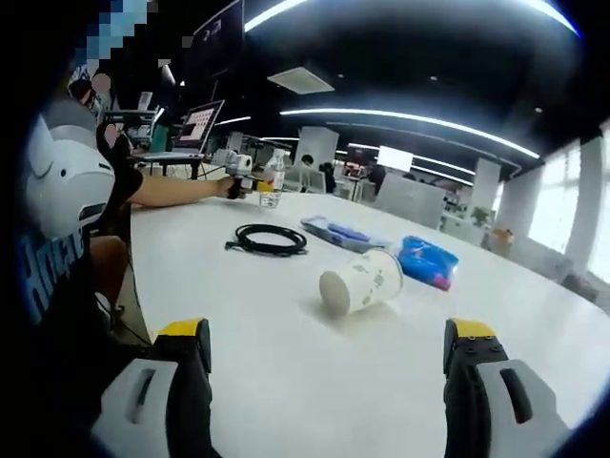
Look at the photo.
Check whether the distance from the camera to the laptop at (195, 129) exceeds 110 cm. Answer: no
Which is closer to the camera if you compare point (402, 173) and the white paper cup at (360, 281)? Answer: the white paper cup at (360, 281)
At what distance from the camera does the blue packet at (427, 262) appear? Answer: 35.7 cm
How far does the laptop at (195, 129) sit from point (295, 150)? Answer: 478.7 cm
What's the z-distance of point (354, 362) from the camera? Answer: 15.6 cm
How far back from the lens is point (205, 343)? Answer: 8.5 cm
